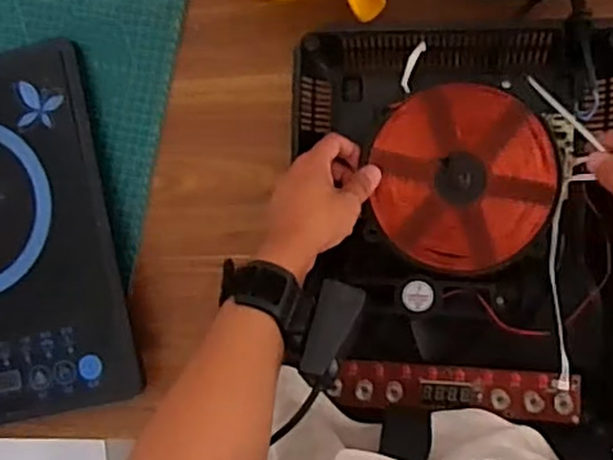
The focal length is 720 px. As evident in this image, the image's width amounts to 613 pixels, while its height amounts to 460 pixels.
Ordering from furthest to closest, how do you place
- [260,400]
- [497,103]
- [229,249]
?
[229,249] > [497,103] > [260,400]

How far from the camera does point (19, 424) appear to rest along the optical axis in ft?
2.305

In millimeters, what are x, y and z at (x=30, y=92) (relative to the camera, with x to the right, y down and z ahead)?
(-264, -132, 682)

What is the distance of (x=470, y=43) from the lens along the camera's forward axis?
0.623 metres

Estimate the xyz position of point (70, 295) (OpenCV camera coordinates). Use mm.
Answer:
(-225, 62, 682)

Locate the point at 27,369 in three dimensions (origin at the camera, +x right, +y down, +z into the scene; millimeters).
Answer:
(-265, 132, 680)

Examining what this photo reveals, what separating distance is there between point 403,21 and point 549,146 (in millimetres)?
167

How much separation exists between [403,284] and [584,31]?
250 millimetres

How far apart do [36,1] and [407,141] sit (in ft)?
1.287

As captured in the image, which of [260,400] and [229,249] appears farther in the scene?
[229,249]

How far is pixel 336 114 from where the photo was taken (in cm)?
65.9

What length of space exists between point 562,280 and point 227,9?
1.266 ft

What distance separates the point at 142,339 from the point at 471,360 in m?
0.298

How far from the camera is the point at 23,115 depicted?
2.225 ft

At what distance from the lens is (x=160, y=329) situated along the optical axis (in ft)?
2.209

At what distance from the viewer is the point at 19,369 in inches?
26.76

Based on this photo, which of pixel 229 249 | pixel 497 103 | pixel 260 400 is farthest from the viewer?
pixel 229 249

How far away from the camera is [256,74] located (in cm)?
68.2

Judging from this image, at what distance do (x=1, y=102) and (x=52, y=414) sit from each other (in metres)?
0.304

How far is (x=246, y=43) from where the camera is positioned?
2.226 feet

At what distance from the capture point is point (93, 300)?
67.7 centimetres

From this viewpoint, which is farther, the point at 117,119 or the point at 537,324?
the point at 117,119
